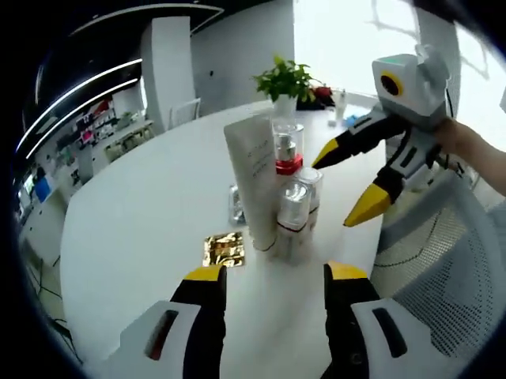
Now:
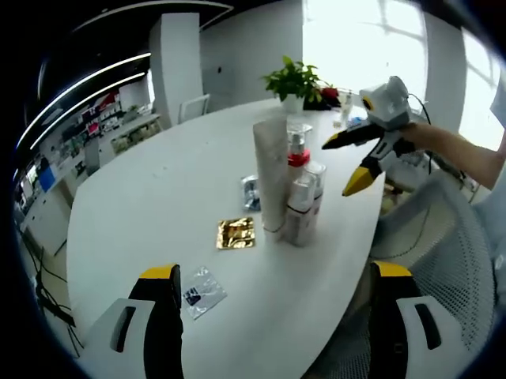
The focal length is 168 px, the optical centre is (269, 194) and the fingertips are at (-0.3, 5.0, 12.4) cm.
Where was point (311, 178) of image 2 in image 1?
[304, 189]
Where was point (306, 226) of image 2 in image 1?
[300, 244]
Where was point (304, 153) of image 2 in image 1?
[296, 159]
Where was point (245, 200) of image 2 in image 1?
[233, 212]
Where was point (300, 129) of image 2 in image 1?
[289, 130]
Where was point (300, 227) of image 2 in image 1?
[293, 245]
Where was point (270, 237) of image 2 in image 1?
[261, 255]
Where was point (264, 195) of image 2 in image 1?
[248, 208]
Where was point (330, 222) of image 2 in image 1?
[327, 235]
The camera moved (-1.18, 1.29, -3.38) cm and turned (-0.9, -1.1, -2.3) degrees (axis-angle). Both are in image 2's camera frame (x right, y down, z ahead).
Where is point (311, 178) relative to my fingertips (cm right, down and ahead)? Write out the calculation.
In image 1: (304, 189)
Lens distortion: small
With the camera's turn undone = (304, 189) rotated by (0.9, 1.1, 2.3) degrees = (308, 188)
Parallax in y = 188 - 178 = 10 px
Pixels from centre = 188 - 194 = -6 px
Depth = (focal length × move down - pixels from centre × move ahead) / parallax = (168 × 1.29 - (-6) × (-3.38)) / 10 = (216.72 - 20.28) / 10 = 196.44 / 10 = 19.6 cm
Right of the camera = (x - centre x) × depth / focal length = (311 - 269) × 19.6 / 168 = 4.9 cm
Down from the camera = (y - centre y) × depth / focal length = (178 - 194) × 19.6 / 168 = -1.9 cm
Offset = (right, down, depth) - fingertips = (4.9, -1.9, 19.6) - (-0.3, 5.0, 12.4) = (5.2, -6.9, 7.2) cm
Would the fingertips close on that exact spot? no
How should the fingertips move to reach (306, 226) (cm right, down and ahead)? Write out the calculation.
In image 1: (300, 244)
Lens distortion: small
With the camera's turn undone = (300, 244) rotated by (0.9, 1.1, 2.3) degrees = (301, 243)
Parallax in y = 243 - 226 = 17 px
Pixels from centre = 243 - 194 = 49 px
Depth = (focal length × move down - pixels from centre × move ahead) / parallax = (168 × 1.29 - 49 × (-3.38)) / 17 = (216.72 - (-165.62)) / 17 = 382.34 / 17 = 22.5 cm
Right of the camera ≈ 5.1 cm
Down from the camera ≈ 4.4 cm
Offset = (right, down, depth) - fingertips = (5.1, 4.4, 22.5) - (-0.3, 5.0, 12.4) = (5.4, -0.6, 10.1) cm
Would the fingertips close on that exact spot? no
